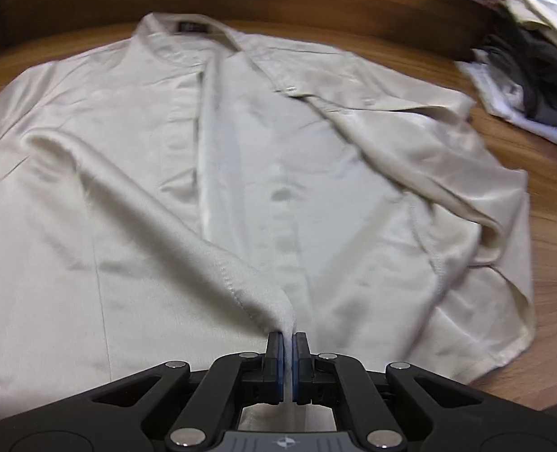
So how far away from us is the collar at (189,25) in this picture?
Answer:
38.5 cm
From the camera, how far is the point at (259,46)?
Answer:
37.3 cm
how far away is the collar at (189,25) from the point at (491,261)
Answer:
44.6 cm
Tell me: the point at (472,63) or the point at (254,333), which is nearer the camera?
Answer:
the point at (254,333)
